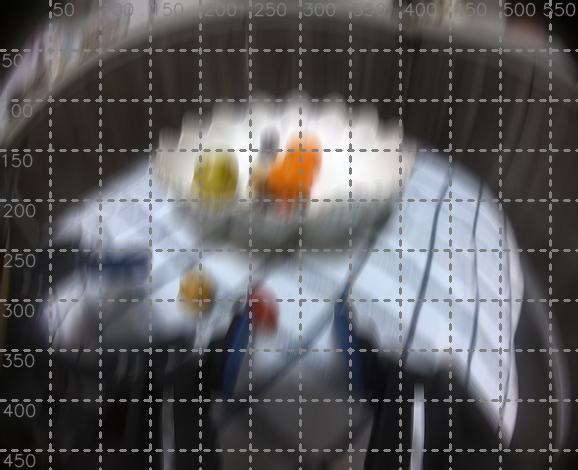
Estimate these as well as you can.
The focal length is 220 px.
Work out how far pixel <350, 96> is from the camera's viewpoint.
47.7 cm
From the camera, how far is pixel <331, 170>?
26.9 cm
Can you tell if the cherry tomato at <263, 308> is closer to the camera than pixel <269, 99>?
yes
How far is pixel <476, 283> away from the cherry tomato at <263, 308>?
19.0 cm
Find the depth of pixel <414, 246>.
18.8 cm
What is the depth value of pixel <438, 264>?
17.2 cm
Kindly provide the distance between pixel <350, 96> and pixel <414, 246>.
49.9 cm
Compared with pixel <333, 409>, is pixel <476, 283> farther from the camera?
yes
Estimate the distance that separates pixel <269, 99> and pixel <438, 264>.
52.6 cm
